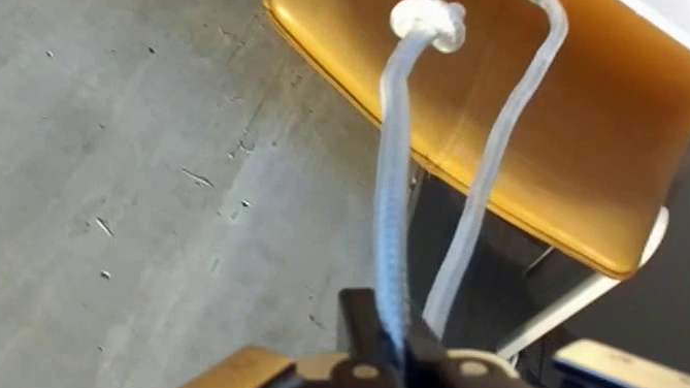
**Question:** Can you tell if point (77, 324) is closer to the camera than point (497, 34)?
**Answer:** Yes.

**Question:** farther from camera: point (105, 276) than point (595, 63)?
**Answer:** No.

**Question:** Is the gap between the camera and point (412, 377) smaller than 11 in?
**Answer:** Yes.

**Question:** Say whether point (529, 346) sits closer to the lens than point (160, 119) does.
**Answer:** No.

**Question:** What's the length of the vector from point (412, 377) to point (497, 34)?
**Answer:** 20.8 in.

